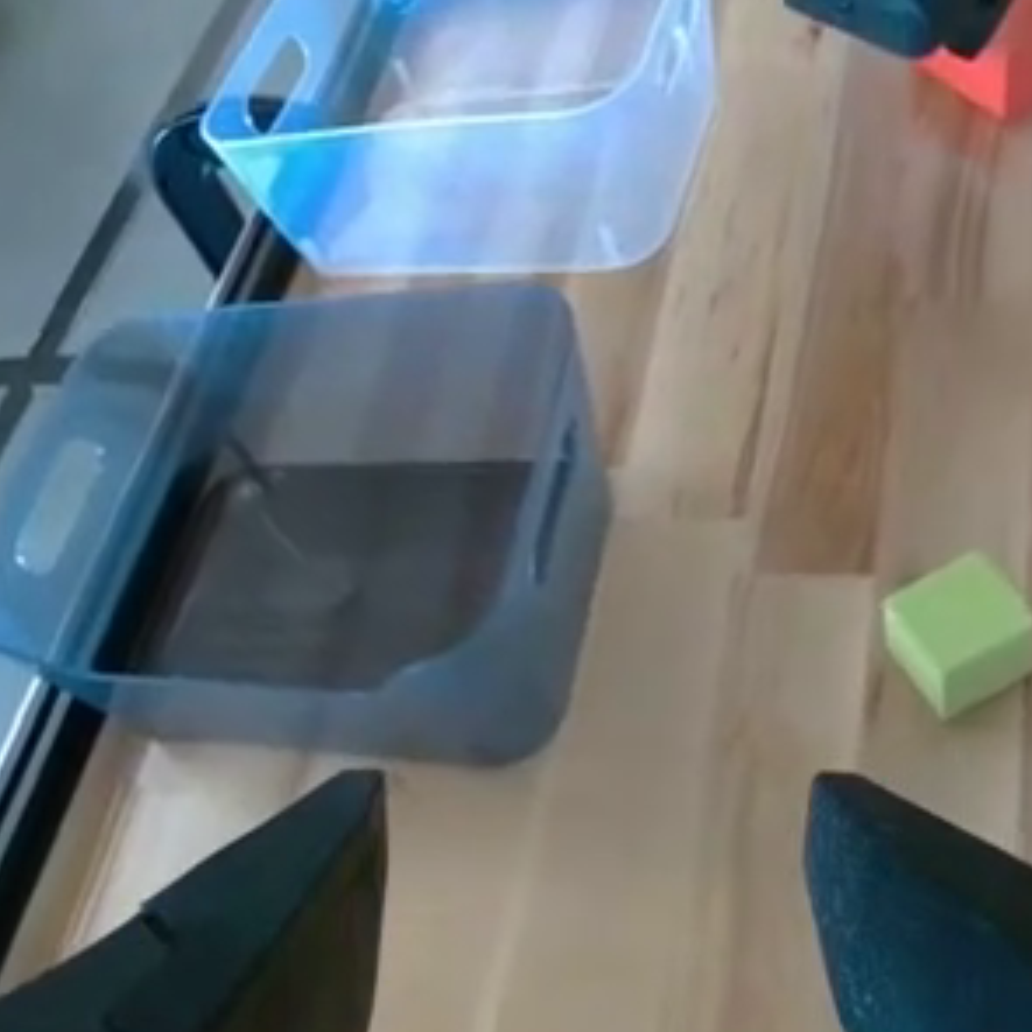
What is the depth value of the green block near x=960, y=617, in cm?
Approx. 31.0 cm.
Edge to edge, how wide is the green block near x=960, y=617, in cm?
Approx. 3.7 cm.
